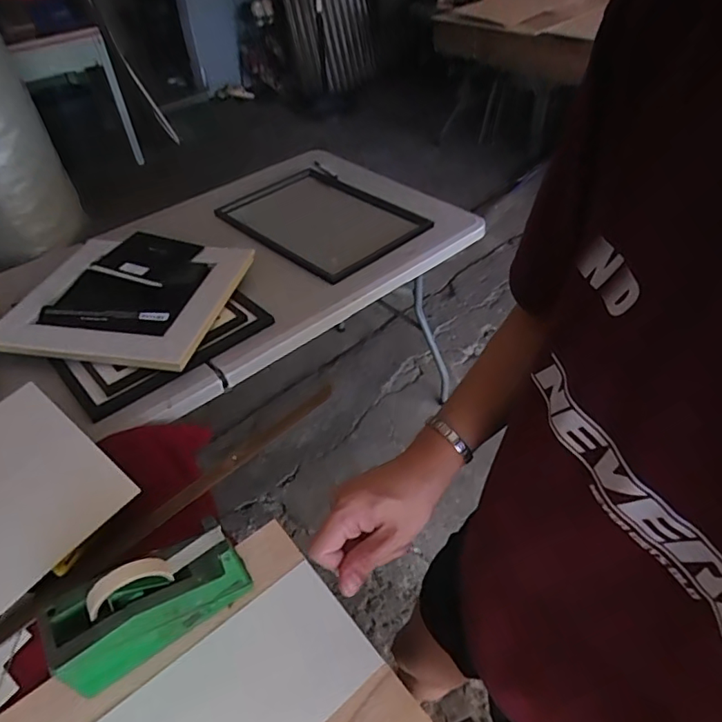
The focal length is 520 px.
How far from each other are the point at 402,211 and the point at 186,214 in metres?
0.589

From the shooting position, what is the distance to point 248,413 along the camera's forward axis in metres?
1.823

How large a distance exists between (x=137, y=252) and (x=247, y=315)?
1.090 feet

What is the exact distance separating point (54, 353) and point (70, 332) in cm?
4.7

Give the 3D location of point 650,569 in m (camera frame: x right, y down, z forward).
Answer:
(0.167, 0.120, 0.300)

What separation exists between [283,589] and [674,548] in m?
0.471

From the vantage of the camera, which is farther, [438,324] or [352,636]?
[438,324]

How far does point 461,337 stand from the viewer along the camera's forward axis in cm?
213.2

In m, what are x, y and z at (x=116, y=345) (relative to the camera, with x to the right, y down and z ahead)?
(-0.449, -0.029, 0.955)

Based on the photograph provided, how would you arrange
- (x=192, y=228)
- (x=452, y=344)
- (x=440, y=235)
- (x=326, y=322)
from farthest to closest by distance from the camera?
(x=452, y=344) → (x=192, y=228) → (x=440, y=235) → (x=326, y=322)

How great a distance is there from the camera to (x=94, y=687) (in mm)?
562

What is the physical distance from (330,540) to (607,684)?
0.687ft

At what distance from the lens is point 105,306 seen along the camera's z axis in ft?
3.334

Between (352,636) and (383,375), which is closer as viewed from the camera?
(352,636)

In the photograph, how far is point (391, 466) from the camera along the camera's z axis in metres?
0.442

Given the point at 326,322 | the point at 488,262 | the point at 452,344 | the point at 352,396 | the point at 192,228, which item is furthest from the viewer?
the point at 488,262

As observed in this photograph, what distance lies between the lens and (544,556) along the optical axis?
0.368 metres

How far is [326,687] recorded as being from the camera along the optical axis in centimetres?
56.2

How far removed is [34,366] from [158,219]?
23.05 inches

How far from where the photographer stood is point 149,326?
3.239 ft

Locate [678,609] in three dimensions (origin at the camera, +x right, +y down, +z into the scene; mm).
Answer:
(176, 138, 289)

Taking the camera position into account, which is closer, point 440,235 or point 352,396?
point 440,235

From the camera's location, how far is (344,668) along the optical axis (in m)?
0.574
